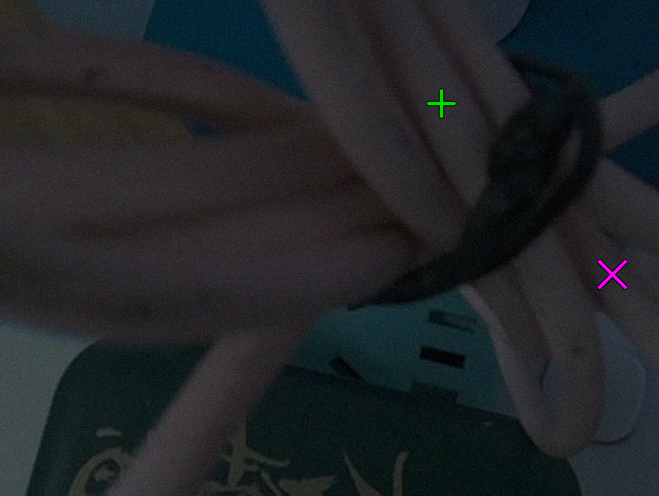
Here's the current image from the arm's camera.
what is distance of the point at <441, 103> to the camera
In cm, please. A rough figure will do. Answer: 7 cm.
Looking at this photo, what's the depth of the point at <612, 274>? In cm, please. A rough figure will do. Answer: 8 cm.
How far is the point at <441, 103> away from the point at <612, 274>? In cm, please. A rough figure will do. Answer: 2 cm.
